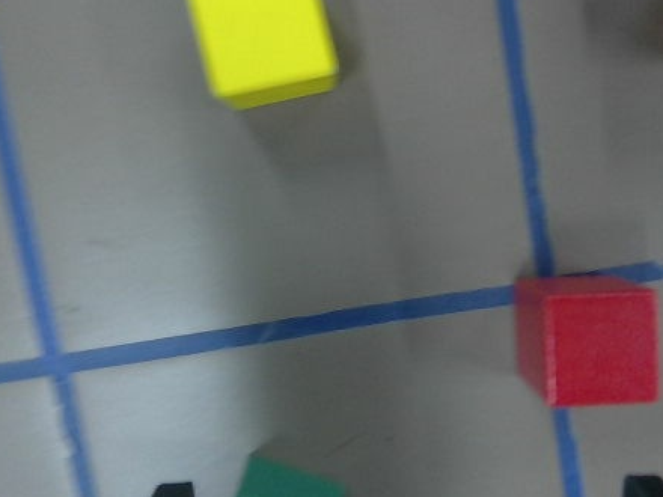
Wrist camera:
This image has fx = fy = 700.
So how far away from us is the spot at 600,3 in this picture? 32.4 centimetres
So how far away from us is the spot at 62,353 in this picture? 34.0 centimetres
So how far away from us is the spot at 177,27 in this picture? 32.5 centimetres
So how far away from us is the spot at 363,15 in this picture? 32.3 centimetres
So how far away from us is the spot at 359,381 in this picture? 34.1 centimetres
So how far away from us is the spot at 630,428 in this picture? 34.4 centimetres
